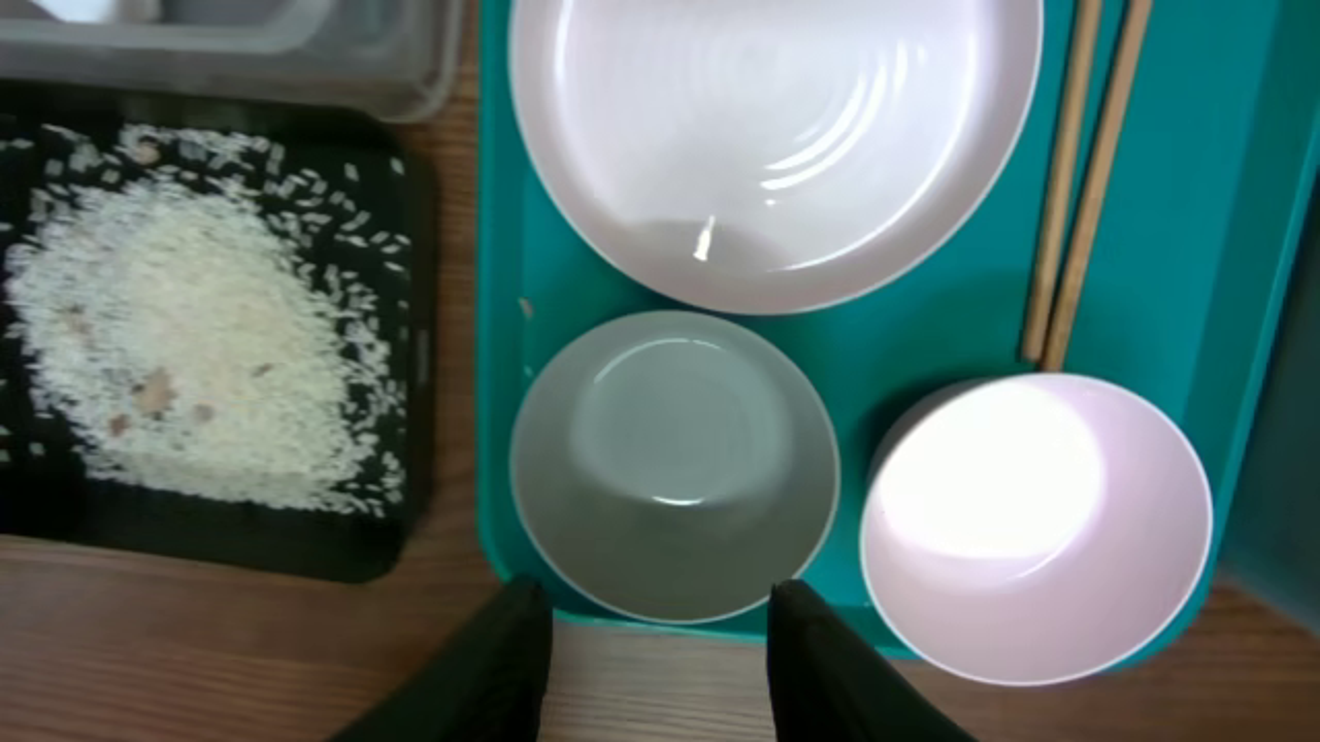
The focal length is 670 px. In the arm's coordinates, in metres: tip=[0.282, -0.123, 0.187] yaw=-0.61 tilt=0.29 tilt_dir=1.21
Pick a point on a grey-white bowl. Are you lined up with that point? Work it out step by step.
Grey-white bowl: pixel (675, 460)
Going straight down, the gripper lands at: (693, 375)
Gap right in the image ≈ -0.008 m
Gap up in the image ≈ -0.037 m
Image right, in the arm's axes = (cos(yaw), sin(yaw)) = (cos(-0.61), sin(-0.61)) = (0.820, -0.573)
Image up, in the arm's axes = (-sin(yaw), cos(yaw)) = (0.573, 0.820)
Move = gap right × image right + gap up × image up = -0.008 × (0.820, -0.573) + (-0.037) × (0.573, 0.820) = (-0.028, -0.026) m
Goal = tip + move = (0.282, -0.123) + (-0.028, -0.026) = (0.254, -0.149) m
Length of the move = √((-0.028)² + (-0.026)²) = 0.038 m
Lined up (within 0.02 m)? 0.038 ≥ 0.02, so no
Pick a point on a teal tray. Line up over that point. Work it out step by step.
Teal tray: pixel (1217, 151)
Going straight down, the gripper lands at: (693, 375)
Gap right in the image ≈ 0.195 m
Gap up in the image ≈ 0.090 m
Image right, in the arm's axes = (cos(yaw), sin(yaw)) = (cos(-0.61), sin(-0.61)) = (0.820, -0.573)
Image up, in the arm's axes = (-sin(yaw), cos(yaw)) = (0.573, 0.820)
Move = gap right × image right + gap up × image up = 0.195 × (0.820, -0.573) + 0.090 × (0.573, 0.820) = (0.211, -0.038) m
Goal = tip + move = (0.282, -0.123) + (0.211, -0.038) = (0.493, -0.161) m
Length of the move = √(0.211² + (-0.038)²) = 0.214 m
Lined up before the move (within 0.02 m)? 0.214 ≥ 0.02, so no
